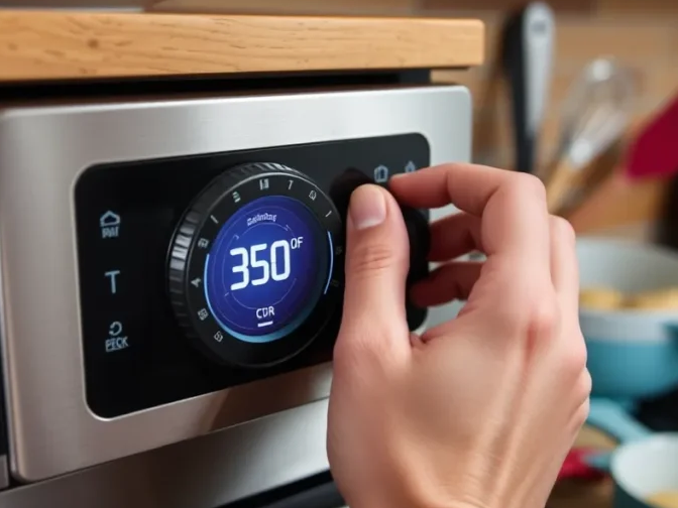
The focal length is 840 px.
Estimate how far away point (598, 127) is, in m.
1.120
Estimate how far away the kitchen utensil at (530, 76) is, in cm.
99.9
